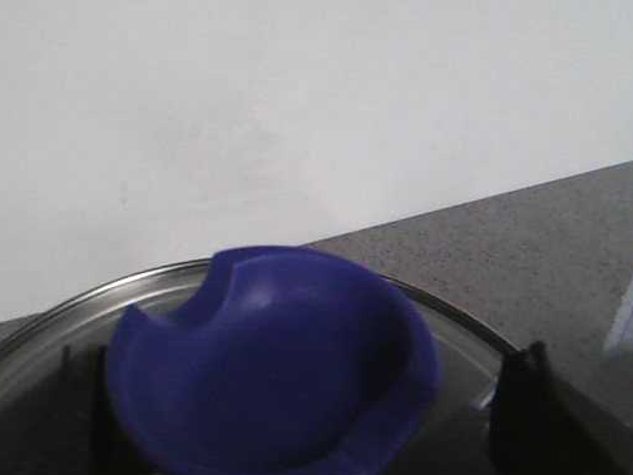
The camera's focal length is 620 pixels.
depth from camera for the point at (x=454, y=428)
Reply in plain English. It's roughly 0.171 m from the lens.
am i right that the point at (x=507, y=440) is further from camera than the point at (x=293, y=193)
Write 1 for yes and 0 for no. 0
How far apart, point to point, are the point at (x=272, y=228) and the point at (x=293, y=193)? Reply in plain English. It's about 0.031 m.
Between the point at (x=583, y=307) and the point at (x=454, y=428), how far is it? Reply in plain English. 0.305 m
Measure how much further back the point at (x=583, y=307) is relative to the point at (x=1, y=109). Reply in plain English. The point at (x=583, y=307) sits 0.119 m further back.
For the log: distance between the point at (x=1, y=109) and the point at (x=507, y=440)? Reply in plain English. Straight line: 0.305 m.
